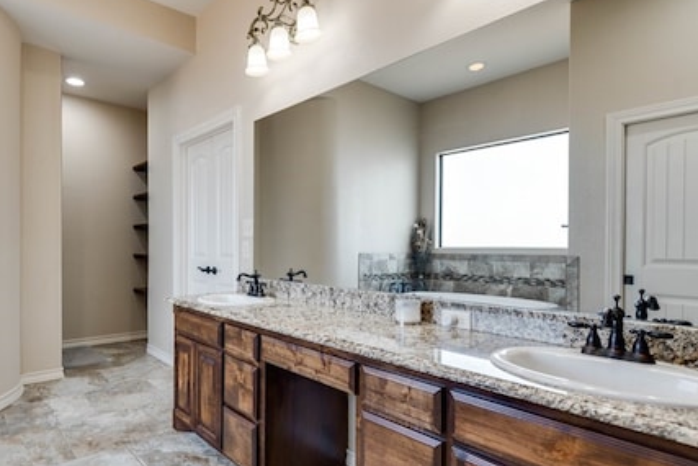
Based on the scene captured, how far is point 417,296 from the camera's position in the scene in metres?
1.95

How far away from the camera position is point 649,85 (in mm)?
1437

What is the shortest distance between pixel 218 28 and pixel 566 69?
8.62 ft

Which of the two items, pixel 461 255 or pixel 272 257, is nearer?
pixel 461 255

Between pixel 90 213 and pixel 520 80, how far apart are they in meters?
4.35

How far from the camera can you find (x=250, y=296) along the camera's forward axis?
2.70 m

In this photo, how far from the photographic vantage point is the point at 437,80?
197 cm

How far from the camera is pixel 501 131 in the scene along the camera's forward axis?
181 cm

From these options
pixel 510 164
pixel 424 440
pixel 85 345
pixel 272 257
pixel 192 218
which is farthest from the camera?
pixel 85 345

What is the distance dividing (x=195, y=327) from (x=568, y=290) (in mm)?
1784

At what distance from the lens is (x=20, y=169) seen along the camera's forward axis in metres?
3.03

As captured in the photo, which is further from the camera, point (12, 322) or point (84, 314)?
point (84, 314)

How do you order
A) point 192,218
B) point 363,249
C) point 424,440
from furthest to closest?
point 192,218 → point 363,249 → point 424,440

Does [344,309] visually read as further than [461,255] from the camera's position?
Yes

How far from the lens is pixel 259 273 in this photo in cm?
282

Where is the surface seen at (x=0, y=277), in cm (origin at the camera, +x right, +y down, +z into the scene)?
(-248, 31, 268)

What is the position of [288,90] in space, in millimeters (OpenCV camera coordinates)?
(-392, -872, 2642)

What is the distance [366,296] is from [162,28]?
2.78 meters

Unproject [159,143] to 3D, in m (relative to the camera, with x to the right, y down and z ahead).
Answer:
(-1.84, -0.87, 3.92)

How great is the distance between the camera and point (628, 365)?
1.28m

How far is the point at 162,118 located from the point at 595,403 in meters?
3.99

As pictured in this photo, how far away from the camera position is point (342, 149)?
232cm

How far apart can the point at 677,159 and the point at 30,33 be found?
3.98m
